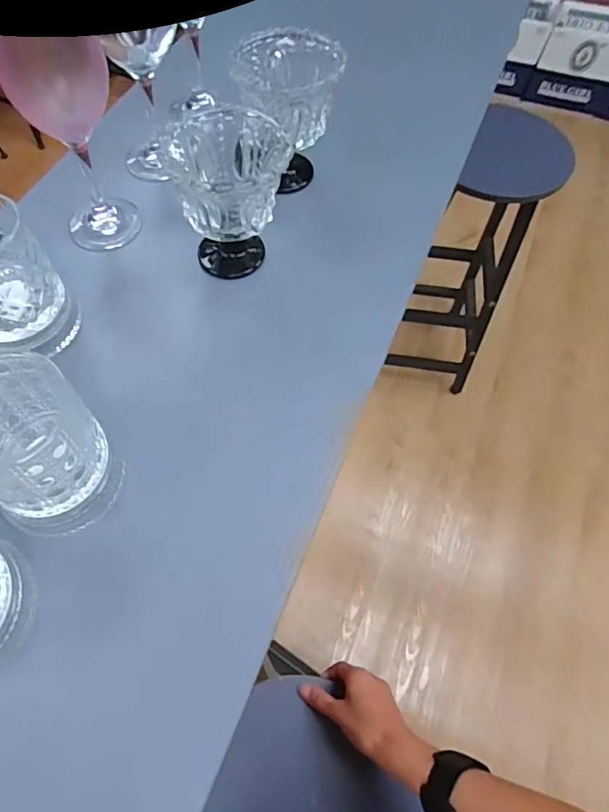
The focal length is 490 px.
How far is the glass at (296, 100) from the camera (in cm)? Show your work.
Edge pixels: (288, 26), (287, 194)
Actual size ≈ 15.6 cm
Size in pixels = √((288 − 287)² + (194 − 26)²) = 168 px
Depth = focal length × actual size ÷ size in pixels = 490 × 15.6 ÷ 168 = 45.5 cm
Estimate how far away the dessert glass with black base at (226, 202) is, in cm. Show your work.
Edge pixels: (227, 103), (227, 279)
Actual size ≈ 14.9 cm
Size in pixels = 279 − 103 = 176 px
Depth = focal length × actual size ÷ size in pixels = 490 × 14.9 ÷ 176 = 41.5 cm
